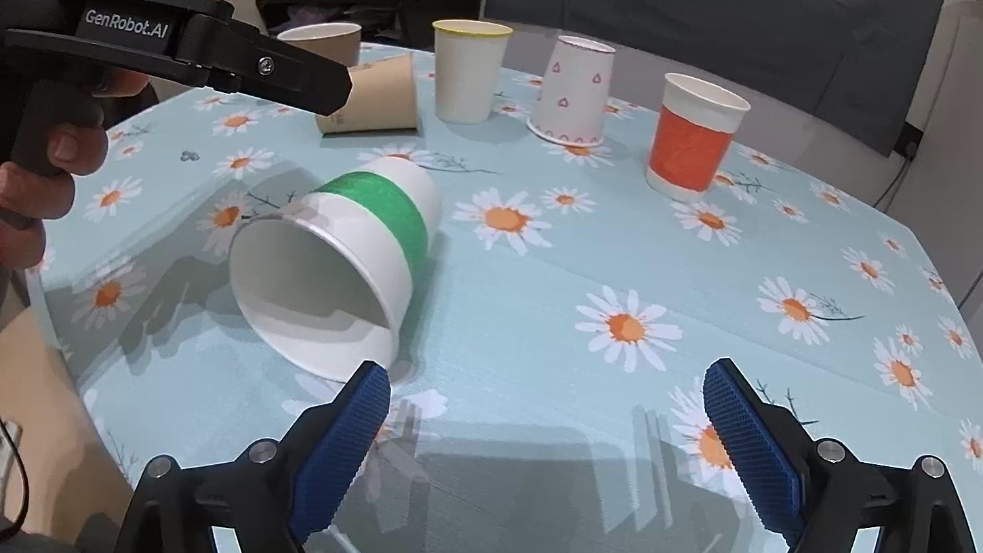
[INFO] grip width for the heart-print cup @ (570, 107): 5.9 cm.
[INFO] camera depth of the heart-print cup @ (570, 107): 34.9 cm.
